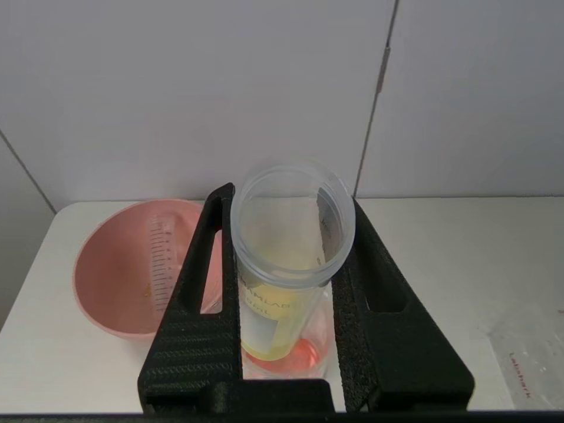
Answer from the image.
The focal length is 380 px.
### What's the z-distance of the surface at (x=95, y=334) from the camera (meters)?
0.377 m

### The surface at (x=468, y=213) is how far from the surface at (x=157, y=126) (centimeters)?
37.6 cm

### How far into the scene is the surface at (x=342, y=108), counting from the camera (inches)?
15.3 in

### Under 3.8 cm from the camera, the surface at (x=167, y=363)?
No

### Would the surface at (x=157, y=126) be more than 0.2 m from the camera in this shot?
Yes

